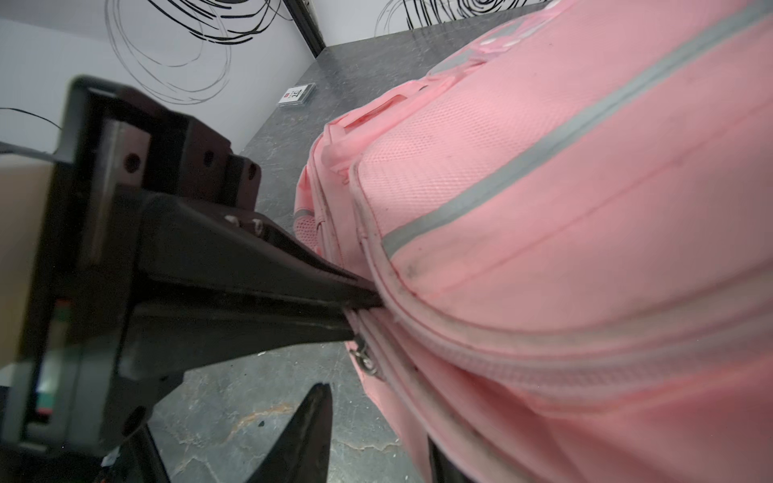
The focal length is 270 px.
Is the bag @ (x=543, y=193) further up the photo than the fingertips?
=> Yes.
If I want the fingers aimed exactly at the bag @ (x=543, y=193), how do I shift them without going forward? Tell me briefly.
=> About 5 cm to the right and 7 cm up.
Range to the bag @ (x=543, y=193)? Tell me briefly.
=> About 7 cm.
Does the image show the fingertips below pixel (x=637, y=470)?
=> No.
